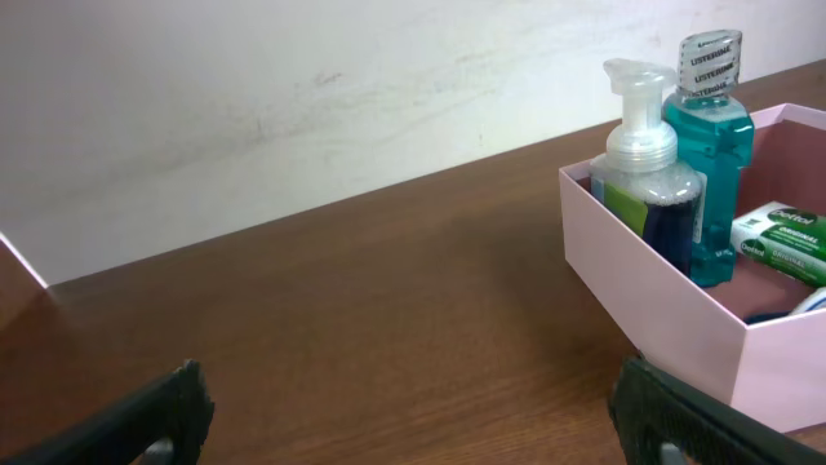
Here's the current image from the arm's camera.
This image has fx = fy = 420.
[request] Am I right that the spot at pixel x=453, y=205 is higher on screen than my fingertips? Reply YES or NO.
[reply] YES
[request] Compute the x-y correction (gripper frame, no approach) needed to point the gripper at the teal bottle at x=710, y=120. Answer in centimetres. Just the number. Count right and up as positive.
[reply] 18.1, 2.2
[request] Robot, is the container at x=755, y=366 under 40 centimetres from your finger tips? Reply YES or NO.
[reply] YES
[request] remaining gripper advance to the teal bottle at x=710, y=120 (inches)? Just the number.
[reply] 7.4
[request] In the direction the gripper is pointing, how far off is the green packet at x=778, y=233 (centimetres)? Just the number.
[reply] 20.2
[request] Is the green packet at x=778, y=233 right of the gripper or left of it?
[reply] right
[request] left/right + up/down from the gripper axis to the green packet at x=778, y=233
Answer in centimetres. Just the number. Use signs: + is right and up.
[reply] 26.6, -6.1
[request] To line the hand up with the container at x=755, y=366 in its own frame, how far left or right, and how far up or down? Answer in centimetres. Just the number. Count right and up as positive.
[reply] 15.3, -6.2
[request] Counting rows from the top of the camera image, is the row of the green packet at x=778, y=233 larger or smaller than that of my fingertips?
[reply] smaller
